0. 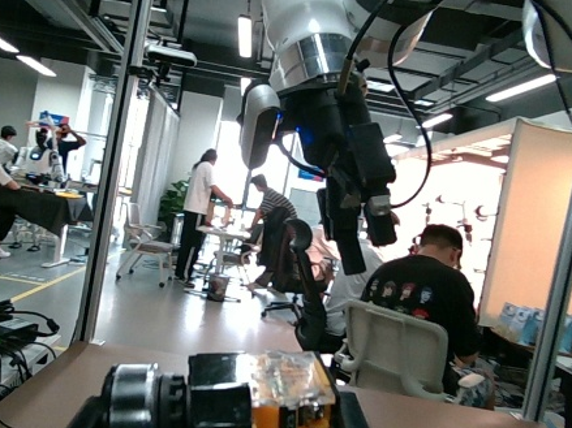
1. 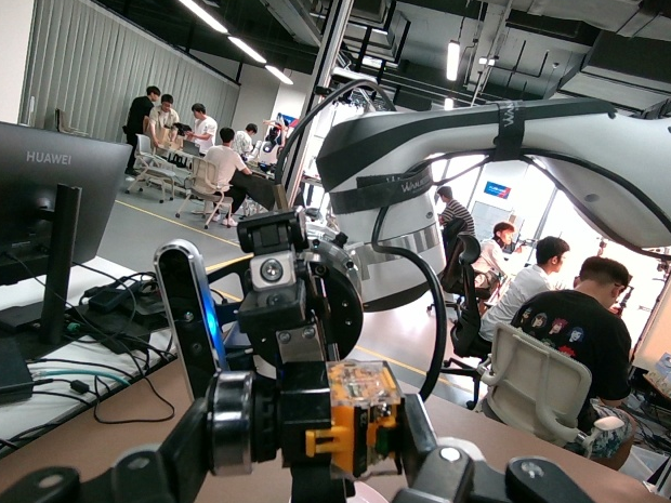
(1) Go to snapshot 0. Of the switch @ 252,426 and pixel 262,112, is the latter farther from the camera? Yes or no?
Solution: Yes
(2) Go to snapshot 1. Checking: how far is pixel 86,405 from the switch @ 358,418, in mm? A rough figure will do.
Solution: Roughly 767 millimeters in a straight line.
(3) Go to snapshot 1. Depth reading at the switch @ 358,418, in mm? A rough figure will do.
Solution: It's roughly 136 millimeters from the lens.
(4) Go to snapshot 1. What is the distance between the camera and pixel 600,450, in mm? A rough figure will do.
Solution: Approximately 1647 millimeters.
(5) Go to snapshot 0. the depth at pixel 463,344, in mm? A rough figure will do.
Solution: Pixel 463,344 sits about 2030 millimeters away.
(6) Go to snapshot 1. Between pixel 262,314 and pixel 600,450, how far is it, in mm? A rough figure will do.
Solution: I'd say 1986 millimeters.
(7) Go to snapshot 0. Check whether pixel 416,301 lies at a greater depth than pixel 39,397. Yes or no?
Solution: Yes
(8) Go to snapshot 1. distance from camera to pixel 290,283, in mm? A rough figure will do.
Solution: Estimated at 176 millimeters.
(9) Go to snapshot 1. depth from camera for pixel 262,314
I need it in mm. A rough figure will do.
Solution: Looks like 166 millimeters.
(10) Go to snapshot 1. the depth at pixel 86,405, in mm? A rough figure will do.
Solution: 724 millimeters from the camera.
